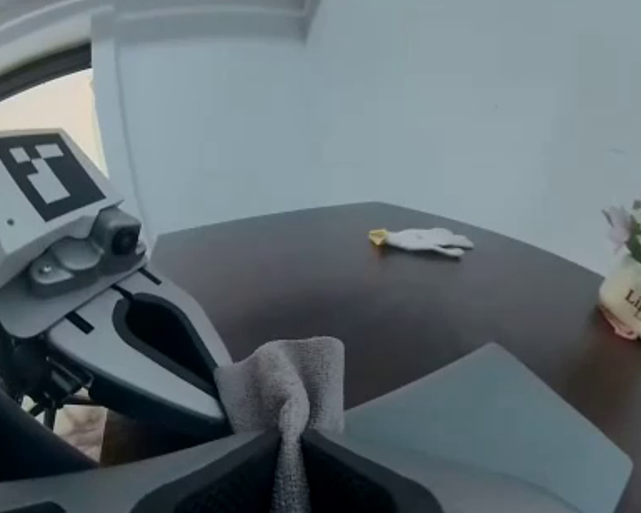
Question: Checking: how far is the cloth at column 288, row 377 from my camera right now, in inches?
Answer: 4.7

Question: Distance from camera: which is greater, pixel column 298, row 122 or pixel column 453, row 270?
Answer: pixel column 298, row 122

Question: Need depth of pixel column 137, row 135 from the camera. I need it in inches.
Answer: 40.3

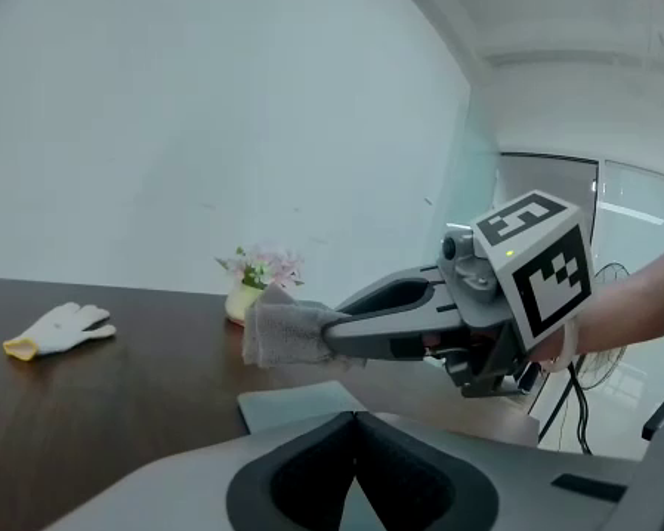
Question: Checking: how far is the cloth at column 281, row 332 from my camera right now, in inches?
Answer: 6.1

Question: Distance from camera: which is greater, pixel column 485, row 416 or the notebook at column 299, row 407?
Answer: pixel column 485, row 416

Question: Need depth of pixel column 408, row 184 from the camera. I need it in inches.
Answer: 45.3

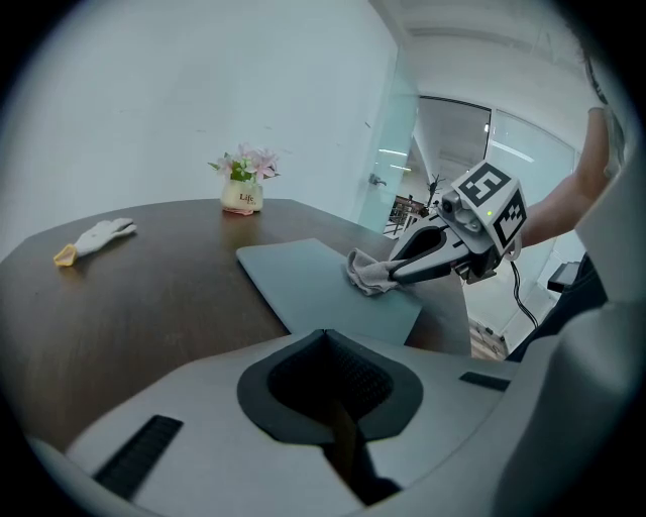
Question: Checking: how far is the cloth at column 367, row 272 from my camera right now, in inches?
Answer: 7.5

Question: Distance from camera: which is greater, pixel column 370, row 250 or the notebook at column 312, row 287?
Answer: pixel column 370, row 250

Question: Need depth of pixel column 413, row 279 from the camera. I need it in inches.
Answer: 7.3

